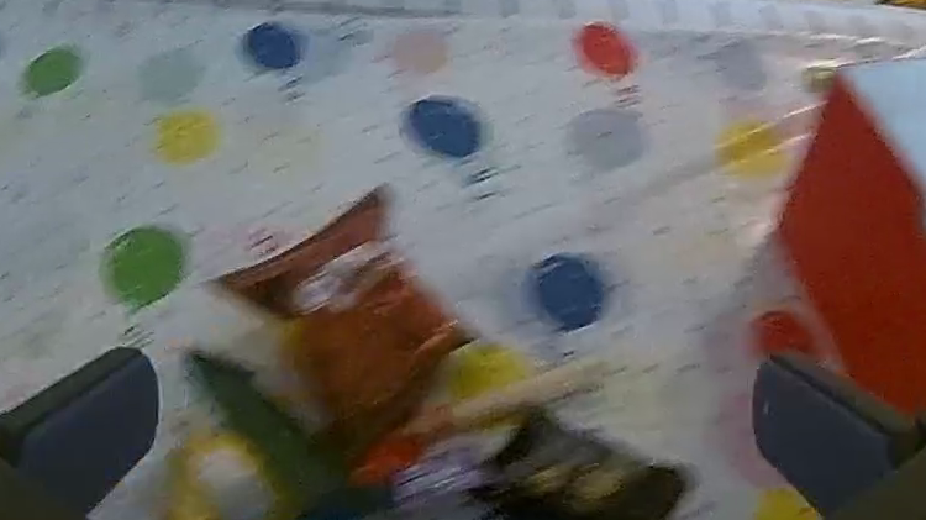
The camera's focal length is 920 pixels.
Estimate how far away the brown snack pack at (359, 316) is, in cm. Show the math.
Physical size ≈ 7.9 cm
Opposite edges: (304, 239), (420, 401)
Size in pixels = √((420 − 304)² + (401 − 239)²) = 199 px
Depth = focal length × physical size / size in pixels = 920 × 7.9 / 199 = 36.5 cm
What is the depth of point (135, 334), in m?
0.376
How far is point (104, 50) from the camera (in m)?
0.528
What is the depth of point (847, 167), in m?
0.386
